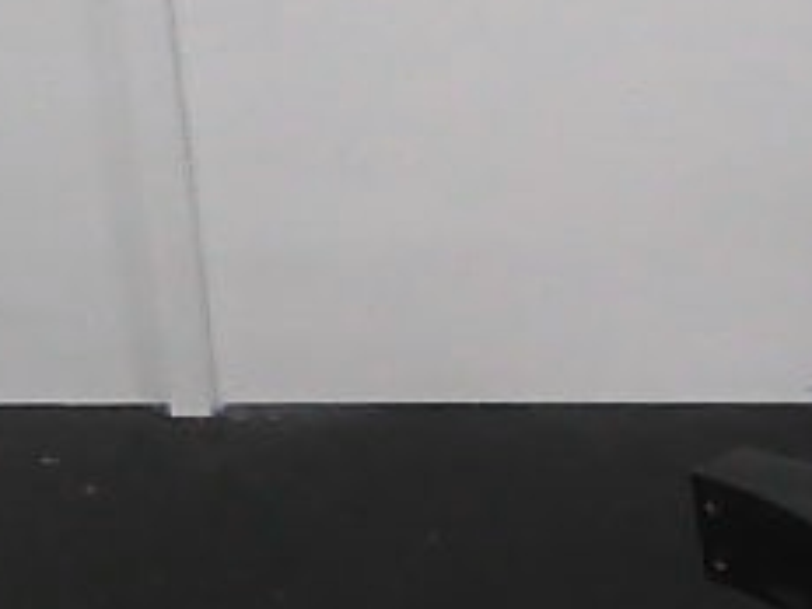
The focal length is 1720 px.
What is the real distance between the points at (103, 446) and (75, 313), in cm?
8.0
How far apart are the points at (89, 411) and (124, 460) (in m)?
0.071
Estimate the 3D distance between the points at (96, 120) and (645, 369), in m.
0.338
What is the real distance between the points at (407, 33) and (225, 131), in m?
0.116
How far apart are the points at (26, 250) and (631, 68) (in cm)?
35.8
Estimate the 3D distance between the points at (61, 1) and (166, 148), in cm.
9.4
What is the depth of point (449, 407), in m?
1.002
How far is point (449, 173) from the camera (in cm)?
94.8
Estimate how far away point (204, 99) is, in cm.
92.5
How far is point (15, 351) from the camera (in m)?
1.000
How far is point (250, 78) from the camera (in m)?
0.923
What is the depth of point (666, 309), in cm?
98.5
